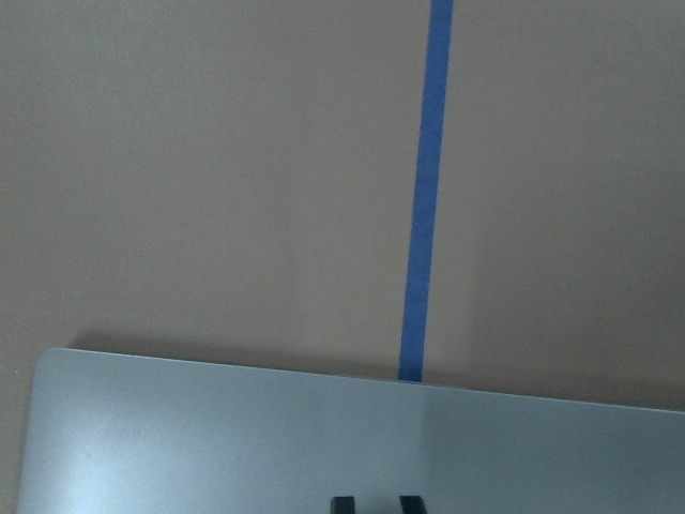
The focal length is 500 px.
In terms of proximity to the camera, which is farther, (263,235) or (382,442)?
(263,235)

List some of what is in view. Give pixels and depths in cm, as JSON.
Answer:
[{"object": "lid", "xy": [214, 440], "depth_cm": 20.4}]

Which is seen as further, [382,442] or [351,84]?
[351,84]

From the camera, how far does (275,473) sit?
20.1 cm

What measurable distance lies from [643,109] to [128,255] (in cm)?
23.5

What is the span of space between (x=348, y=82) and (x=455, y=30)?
5.3 cm

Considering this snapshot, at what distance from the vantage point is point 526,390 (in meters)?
0.208

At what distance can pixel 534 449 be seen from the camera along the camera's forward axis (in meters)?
0.196

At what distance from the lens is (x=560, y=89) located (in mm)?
218

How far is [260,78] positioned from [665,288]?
0.198 metres

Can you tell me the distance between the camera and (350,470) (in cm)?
19.9

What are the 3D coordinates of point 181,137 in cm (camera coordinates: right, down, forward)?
(-7.3, -5.5, 22.6)

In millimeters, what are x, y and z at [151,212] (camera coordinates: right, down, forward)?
(-86, -21, 224)

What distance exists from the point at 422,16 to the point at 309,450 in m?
0.194

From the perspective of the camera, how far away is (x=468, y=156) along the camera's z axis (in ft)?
0.715

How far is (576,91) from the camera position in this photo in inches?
8.56

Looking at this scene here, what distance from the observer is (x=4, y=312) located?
0.223m
